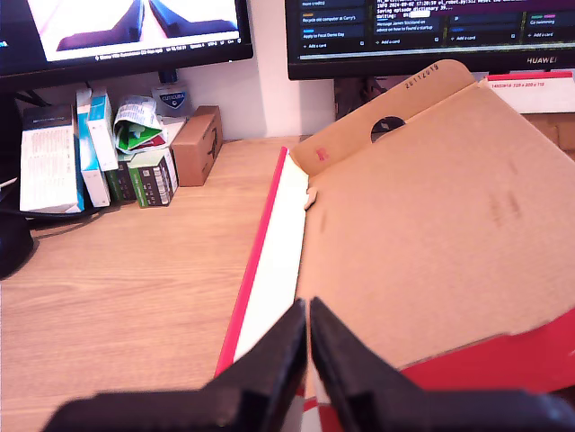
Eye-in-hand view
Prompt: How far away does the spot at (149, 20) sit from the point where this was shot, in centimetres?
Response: 47.3 centimetres

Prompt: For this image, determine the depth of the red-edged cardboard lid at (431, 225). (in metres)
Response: 0.272 metres

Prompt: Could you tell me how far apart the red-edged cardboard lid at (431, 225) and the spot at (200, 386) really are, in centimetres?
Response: 18.3 centimetres

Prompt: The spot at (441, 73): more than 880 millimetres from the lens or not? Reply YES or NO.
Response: NO

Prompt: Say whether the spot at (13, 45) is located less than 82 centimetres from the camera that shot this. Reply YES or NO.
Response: YES

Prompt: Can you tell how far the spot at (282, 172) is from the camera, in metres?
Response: 0.417 metres

